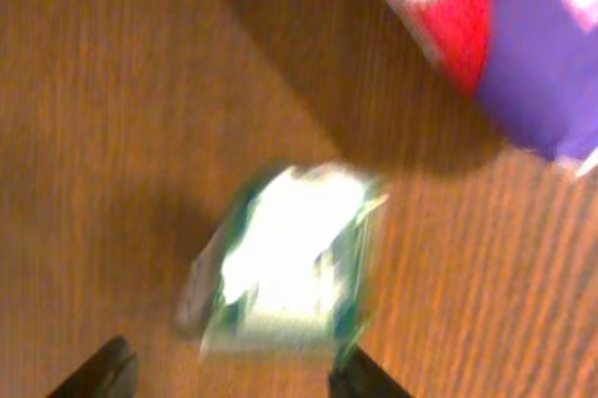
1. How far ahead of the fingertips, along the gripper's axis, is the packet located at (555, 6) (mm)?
roughly 38 mm
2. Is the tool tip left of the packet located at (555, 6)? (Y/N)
Y
